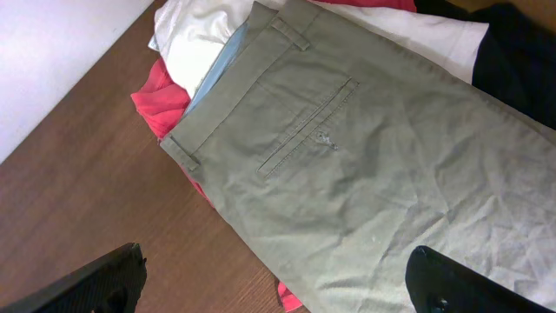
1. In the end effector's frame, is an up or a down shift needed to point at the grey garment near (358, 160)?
Down.
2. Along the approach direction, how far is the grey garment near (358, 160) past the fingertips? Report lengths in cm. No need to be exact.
17 centimetres.
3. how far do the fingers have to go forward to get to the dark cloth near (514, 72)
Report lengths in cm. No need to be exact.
21 centimetres.
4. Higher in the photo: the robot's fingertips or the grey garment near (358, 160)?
The grey garment near (358, 160).
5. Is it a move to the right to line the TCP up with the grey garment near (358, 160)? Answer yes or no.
Yes.
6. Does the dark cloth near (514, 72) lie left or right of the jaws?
Right.
